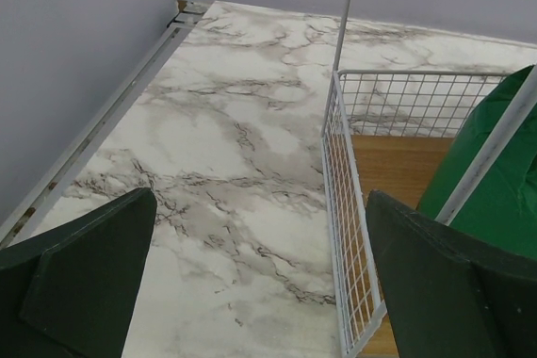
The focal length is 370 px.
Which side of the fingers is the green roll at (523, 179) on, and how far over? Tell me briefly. Estimate: 0.121m to the right.
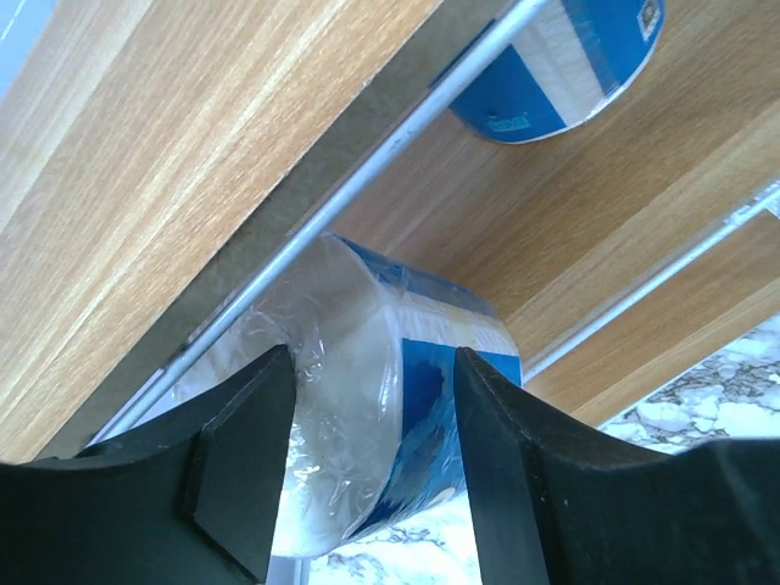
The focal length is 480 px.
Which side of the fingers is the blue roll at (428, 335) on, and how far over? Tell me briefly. Estimate: 0.017m to the right.
